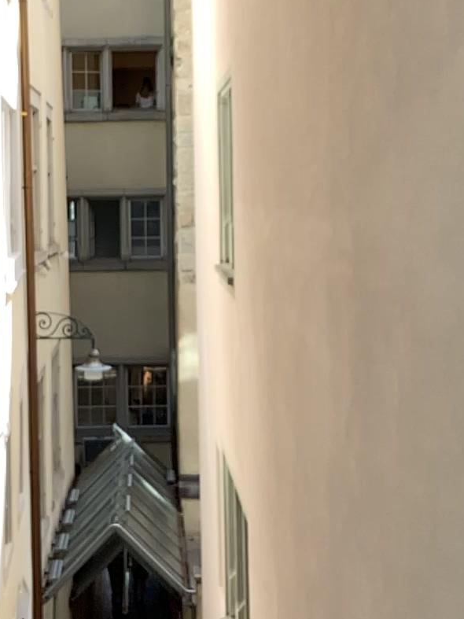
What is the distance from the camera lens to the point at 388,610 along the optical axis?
3.25 meters

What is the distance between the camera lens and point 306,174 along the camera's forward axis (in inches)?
166

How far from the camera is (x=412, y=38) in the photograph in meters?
2.81

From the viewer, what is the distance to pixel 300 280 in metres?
4.33

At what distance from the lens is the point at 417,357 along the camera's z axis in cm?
279

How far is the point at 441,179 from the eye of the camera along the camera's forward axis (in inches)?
98.2

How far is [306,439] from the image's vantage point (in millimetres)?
4156

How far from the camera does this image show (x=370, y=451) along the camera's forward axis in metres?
3.42
